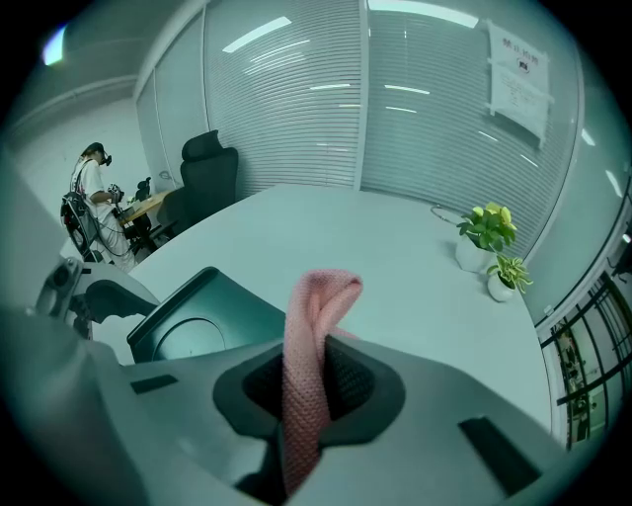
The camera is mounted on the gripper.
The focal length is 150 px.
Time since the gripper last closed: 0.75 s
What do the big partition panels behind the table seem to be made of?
Glass, with blinds

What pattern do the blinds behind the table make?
They make a pattern of thin horizontal stripes.

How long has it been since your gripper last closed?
It has been 0.75 s since my gripper last closed.

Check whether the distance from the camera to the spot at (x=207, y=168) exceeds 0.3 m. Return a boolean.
true

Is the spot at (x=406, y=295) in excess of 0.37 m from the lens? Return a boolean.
false

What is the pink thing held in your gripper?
It looks like a piece of cloth.

